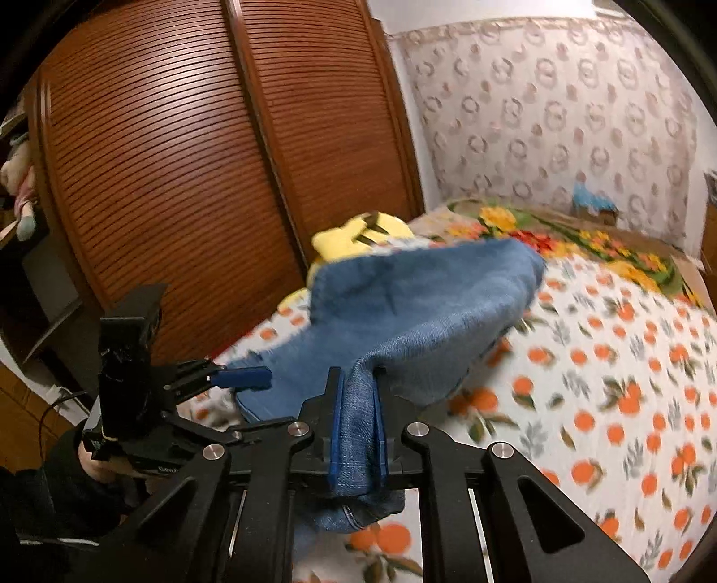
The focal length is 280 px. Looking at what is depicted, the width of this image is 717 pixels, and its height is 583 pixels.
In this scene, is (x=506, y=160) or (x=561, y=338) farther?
(x=506, y=160)

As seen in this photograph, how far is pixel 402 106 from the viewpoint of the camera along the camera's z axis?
3.787 ft

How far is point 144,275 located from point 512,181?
2.183m

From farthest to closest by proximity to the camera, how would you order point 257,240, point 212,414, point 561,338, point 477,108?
point 477,108, point 257,240, point 212,414, point 561,338

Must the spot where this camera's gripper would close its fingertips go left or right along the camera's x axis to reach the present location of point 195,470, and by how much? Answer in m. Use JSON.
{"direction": "left", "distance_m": 0.046}

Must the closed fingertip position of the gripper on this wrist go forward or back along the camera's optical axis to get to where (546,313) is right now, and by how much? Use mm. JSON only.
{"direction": "forward", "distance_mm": 151}

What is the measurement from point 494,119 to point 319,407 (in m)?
2.137

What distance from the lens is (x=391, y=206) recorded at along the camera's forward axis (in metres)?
1.254

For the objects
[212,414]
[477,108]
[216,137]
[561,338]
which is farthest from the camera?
[477,108]

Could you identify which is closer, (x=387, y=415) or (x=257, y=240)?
(x=387, y=415)

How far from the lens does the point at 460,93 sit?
148.5cm

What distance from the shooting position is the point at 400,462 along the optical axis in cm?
7.0

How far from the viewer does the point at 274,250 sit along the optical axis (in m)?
0.946

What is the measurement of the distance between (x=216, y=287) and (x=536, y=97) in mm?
2103

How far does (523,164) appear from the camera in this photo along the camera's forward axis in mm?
1522

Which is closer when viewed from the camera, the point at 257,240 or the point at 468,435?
the point at 468,435

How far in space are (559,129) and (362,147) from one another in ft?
4.564

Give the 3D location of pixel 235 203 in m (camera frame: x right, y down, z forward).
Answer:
(-0.389, -0.322, 0.795)

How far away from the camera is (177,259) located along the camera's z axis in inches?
27.75

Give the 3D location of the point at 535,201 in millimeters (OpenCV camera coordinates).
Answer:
(1294, -736, 1613)

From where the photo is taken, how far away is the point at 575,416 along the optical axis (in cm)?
17.3

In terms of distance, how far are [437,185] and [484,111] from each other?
0.775m

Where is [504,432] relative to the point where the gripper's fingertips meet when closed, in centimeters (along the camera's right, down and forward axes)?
(12.2, 7.0, 6.1)

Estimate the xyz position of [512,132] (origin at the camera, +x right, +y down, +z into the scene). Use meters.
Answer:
(1.076, -1.179, 1.427)

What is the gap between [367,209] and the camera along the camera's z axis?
115.0 cm

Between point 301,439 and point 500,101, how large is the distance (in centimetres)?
214.4

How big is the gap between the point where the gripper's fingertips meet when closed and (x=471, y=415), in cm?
14.3
